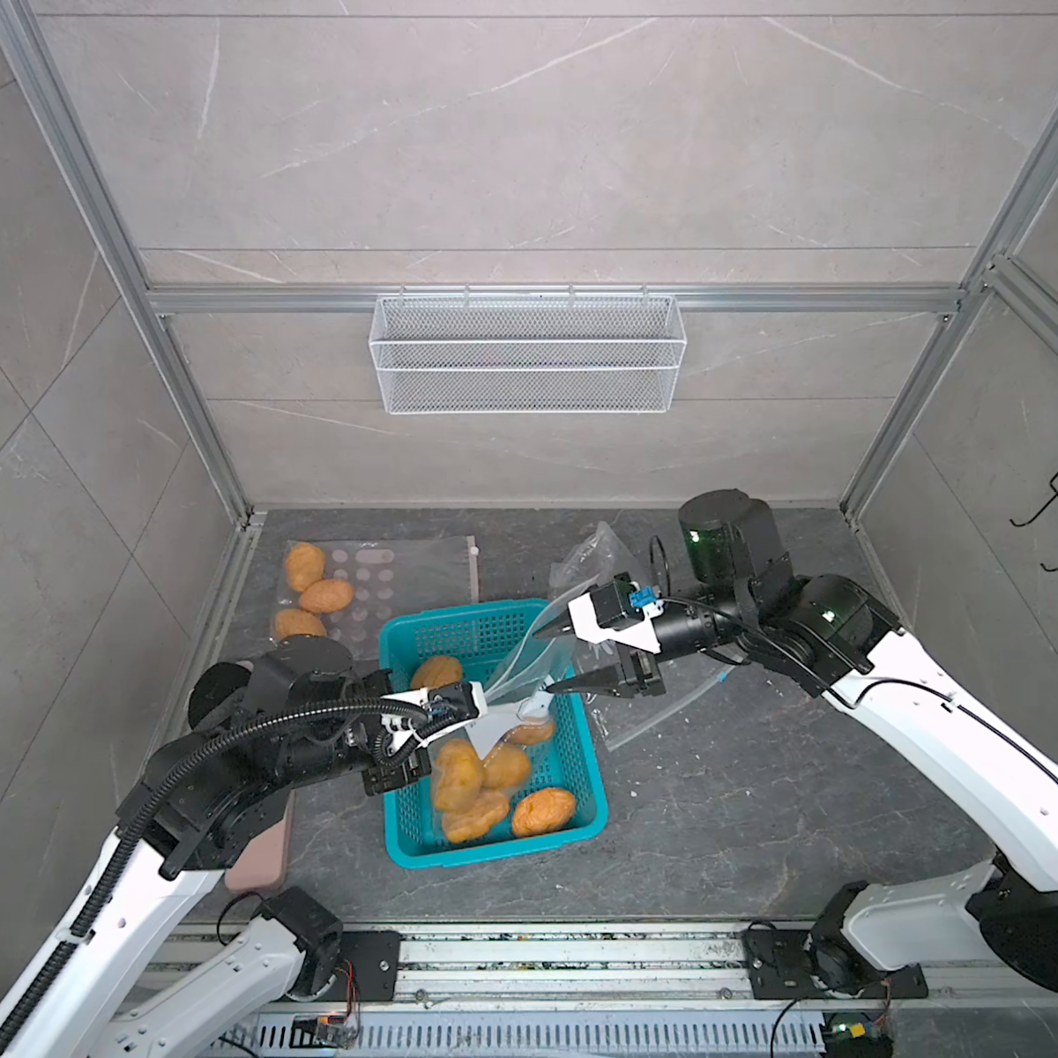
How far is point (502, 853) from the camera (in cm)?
76.1
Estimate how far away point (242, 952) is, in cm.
59.9
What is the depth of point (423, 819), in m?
0.848
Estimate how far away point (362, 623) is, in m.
1.067
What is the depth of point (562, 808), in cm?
81.3
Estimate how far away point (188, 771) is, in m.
0.389
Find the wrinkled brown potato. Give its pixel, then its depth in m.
(306, 561), 1.085 m
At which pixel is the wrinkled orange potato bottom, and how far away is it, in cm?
(545, 811), 80.9 cm
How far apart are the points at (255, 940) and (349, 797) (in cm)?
27.3
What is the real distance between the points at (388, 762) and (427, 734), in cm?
8.3
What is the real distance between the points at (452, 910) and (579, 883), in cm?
16.1
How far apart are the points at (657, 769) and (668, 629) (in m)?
0.446
